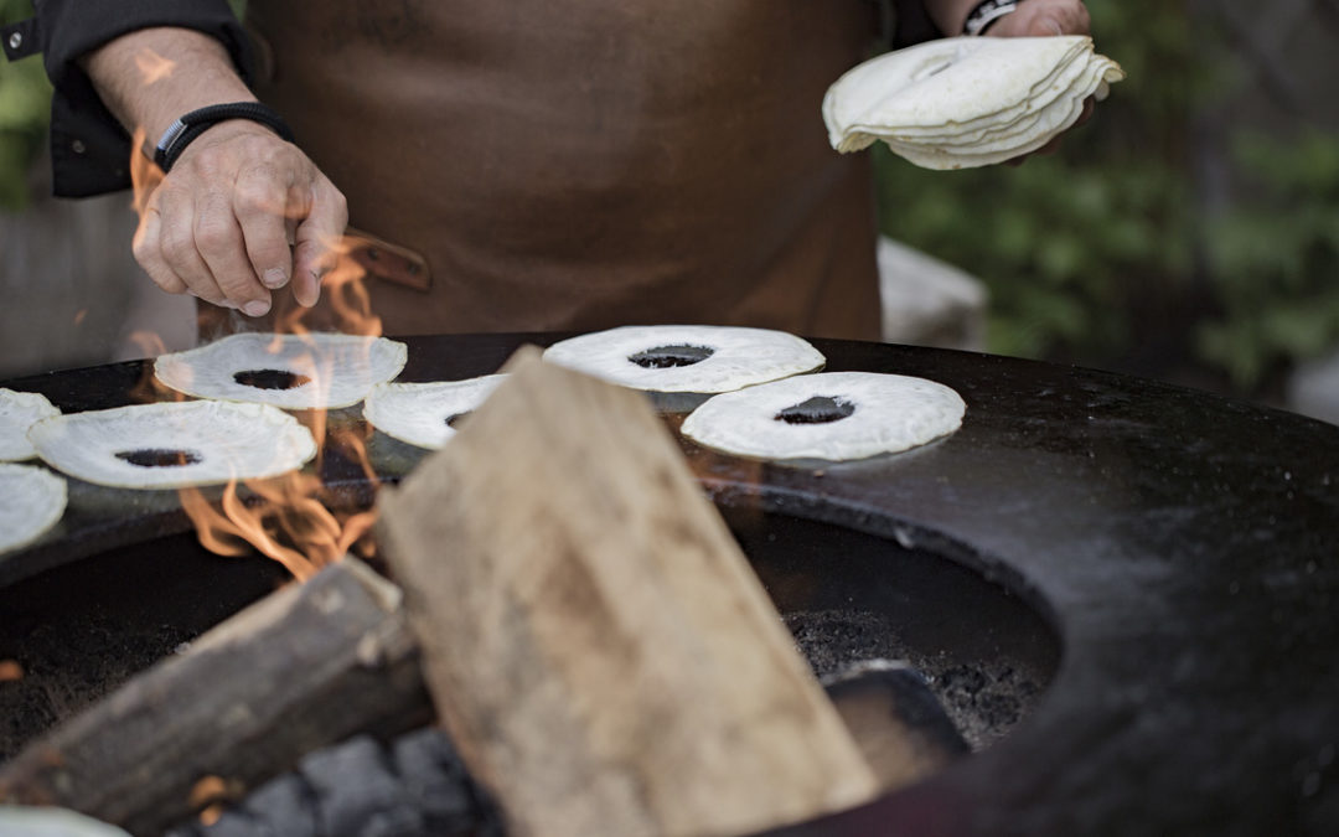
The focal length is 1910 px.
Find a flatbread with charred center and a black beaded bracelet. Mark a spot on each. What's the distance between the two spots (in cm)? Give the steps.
Flatbread with charred center: pixel (172, 444), depth: about 102.7 cm
Black beaded bracelet: pixel (210, 120), depth: about 109.9 cm
Gap in the image plane: about 18.4 cm
Depth gap = 109.9 - 102.7 = 7.2 cm
Distance = sqrt(gap in the image plane^2 + depth gap^2) = sqrt(18.4^2 + 7.2^2) = 19.8 cm
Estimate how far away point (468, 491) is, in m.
0.799
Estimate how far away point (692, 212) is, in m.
1.314
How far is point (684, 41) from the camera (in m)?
1.272
